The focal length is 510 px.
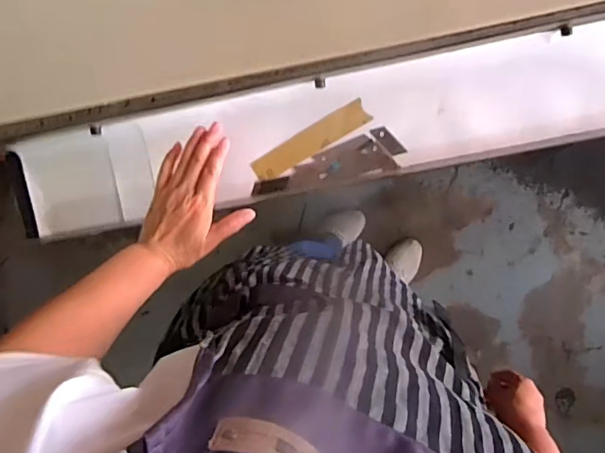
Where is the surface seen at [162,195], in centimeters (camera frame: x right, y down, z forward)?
(-15.5, -3.5, 57.4)

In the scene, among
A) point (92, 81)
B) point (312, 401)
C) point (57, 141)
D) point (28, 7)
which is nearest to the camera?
point (312, 401)

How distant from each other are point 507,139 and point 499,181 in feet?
2.692

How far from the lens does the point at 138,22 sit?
768 millimetres

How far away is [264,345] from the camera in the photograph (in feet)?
1.051

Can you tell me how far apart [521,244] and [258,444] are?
1.270m

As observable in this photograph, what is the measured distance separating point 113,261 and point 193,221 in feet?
0.295

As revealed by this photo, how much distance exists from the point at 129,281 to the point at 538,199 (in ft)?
3.816

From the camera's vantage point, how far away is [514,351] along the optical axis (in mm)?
1392

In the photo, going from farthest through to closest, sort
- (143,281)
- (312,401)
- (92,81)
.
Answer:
1. (92,81)
2. (143,281)
3. (312,401)

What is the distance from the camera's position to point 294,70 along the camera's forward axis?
54.4cm

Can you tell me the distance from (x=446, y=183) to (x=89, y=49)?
0.942 meters

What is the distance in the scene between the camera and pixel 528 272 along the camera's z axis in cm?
136.9

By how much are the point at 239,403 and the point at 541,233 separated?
4.190 feet

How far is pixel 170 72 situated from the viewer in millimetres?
817

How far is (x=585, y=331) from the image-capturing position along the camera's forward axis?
1.356 meters

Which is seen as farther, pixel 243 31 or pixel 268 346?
pixel 243 31

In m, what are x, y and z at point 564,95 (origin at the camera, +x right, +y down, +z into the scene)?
(0.308, -0.153, 0.576)

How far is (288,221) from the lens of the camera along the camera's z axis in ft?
4.762

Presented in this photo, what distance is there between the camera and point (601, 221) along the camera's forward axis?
132.7 centimetres

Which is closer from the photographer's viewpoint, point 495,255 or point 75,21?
point 75,21

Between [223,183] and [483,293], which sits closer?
[223,183]

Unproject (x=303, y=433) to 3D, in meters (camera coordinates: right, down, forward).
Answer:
(0.001, 0.109, 0.276)
